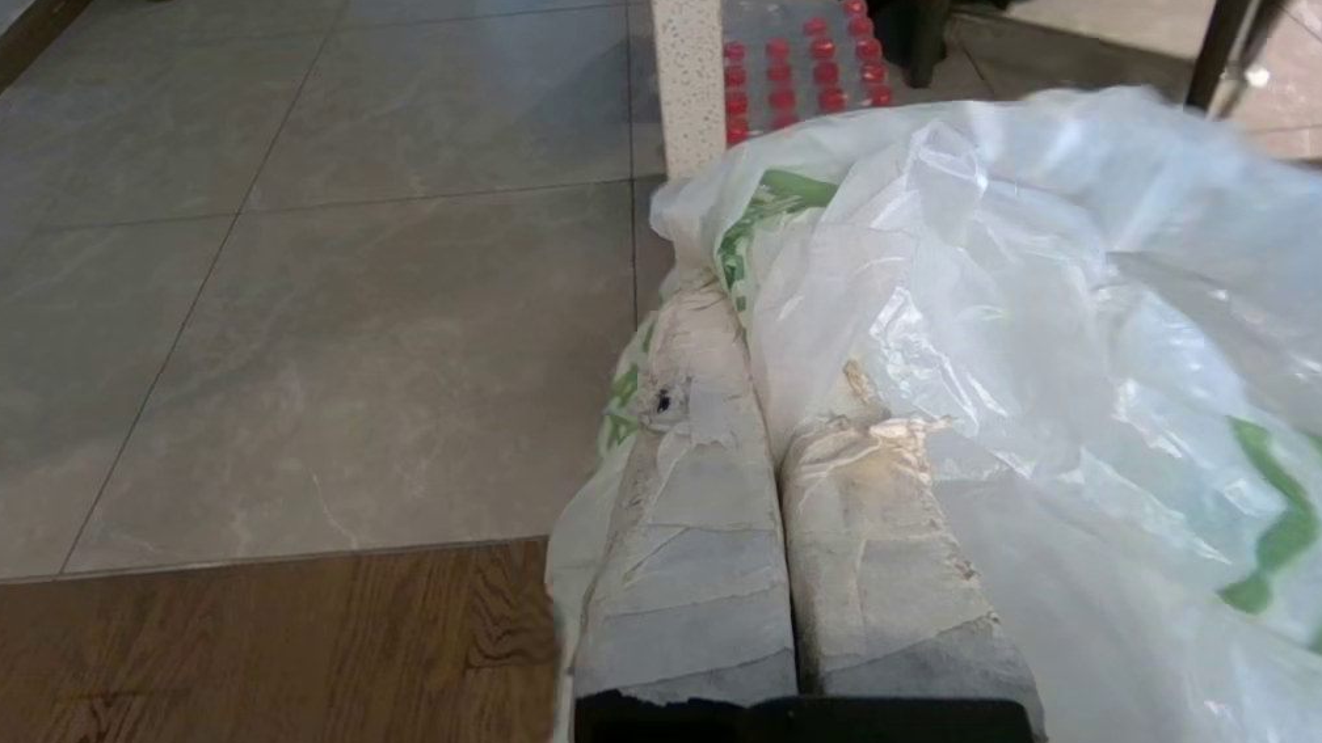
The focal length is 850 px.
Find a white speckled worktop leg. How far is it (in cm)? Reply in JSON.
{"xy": [694, 68], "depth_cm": 52.6}
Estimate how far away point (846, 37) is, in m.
1.154
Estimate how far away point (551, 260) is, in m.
1.179
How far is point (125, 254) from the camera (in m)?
1.239
